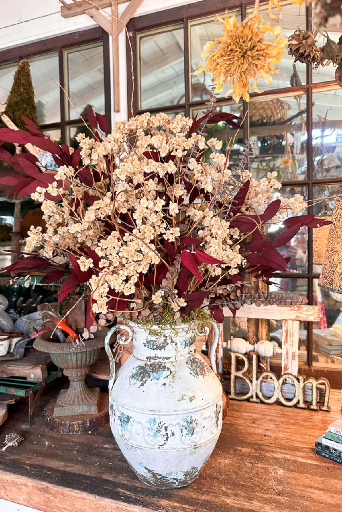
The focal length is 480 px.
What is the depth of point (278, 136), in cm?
152.7
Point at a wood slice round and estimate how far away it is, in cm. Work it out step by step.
Location: (78, 420)
Endpoints: (46, 423), (109, 415)
Apparent span = sqrt((109 - 46)^2 + (423 - 415)^2) = 64 px
True span: about 17.2 cm
Depth = focal length * true span / apparent span = 480 * 17.2 / 64 = 129.0 cm
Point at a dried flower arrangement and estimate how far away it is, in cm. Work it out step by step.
Location: (243, 54)
Endpoints: (216, 91), (268, 23)
Apparent span = sqrt((268 - 216)^2 + (91 - 23)^2) = 86 px
True span: about 13.6 cm
Depth = focal length * true span / apparent span = 480 * 13.6 / 86 = 75.9 cm
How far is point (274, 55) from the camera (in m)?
0.763
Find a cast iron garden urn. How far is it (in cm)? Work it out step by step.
Location: (74, 372)
Endpoints: (68, 343), (81, 413)
Apparent span = sqrt((81 - 68)^2 + (413 - 343)^2) = 71 px
True span: about 20.0 cm
Depth = focal length * true span / apparent span = 480 * 20.0 / 71 = 135.2 cm
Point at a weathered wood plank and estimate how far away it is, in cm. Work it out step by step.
Location: (276, 312)
Endpoints: (223, 311), (318, 313)
Apparent span = sqrt((318 - 223)^2 + (313 - 311)^2) = 95 px
True span: about 27.8 cm
Depth = focal length * true span / apparent span = 480 * 27.8 / 95 = 140.5 cm
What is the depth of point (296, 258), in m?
1.529
